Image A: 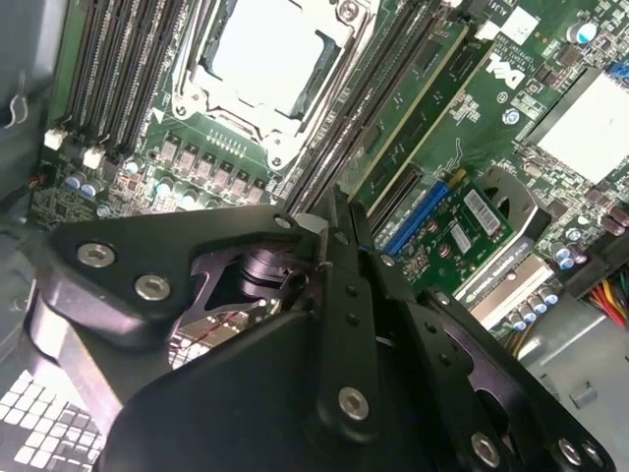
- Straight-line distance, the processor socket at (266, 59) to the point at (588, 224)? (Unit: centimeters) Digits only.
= 20.7
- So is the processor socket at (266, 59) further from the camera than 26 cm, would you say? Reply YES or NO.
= NO
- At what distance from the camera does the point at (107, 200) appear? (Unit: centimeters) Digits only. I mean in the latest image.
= 23.3
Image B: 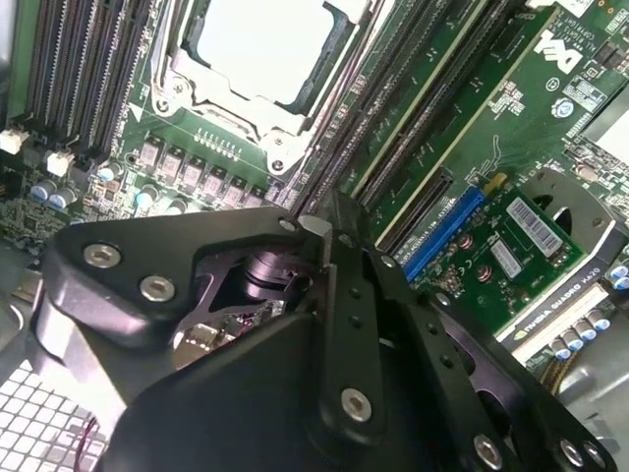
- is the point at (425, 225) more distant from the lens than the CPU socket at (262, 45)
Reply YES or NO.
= YES
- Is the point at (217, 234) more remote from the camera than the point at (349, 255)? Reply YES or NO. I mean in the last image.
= NO
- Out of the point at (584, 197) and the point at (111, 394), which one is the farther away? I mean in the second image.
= point at (584, 197)
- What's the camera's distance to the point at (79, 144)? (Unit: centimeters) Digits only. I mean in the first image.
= 19.8
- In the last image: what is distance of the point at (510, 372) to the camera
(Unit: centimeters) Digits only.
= 10.1
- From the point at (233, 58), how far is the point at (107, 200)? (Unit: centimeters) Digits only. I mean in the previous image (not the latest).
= 11.8
